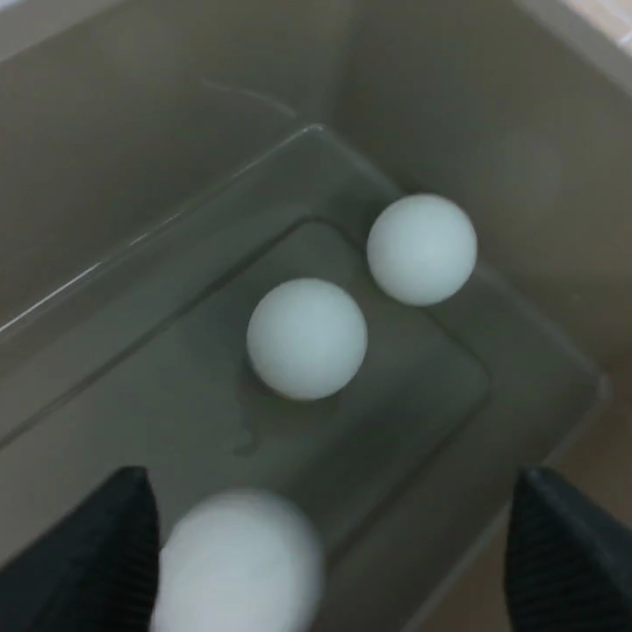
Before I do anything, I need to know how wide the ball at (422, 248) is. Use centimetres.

4.0 cm

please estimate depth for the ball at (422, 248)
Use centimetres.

28.2 cm

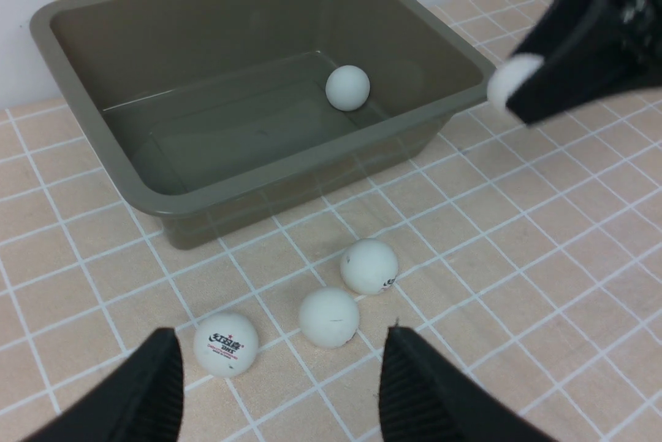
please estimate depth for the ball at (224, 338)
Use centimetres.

31.7 cm

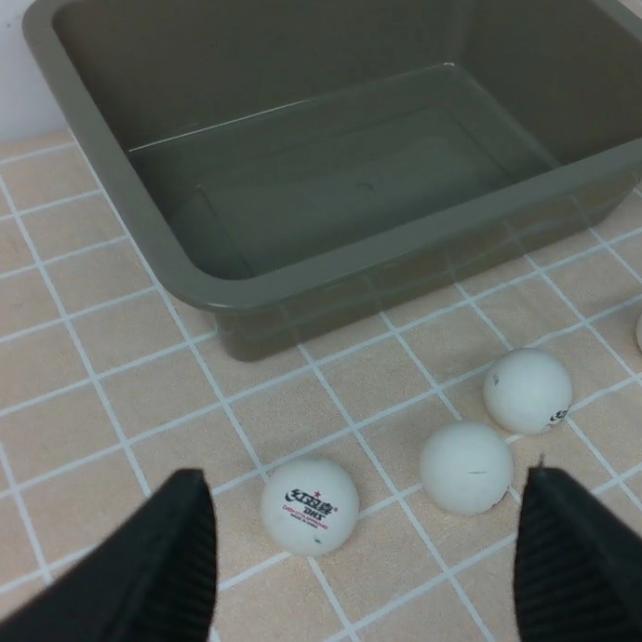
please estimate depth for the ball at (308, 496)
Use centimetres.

31.7 cm

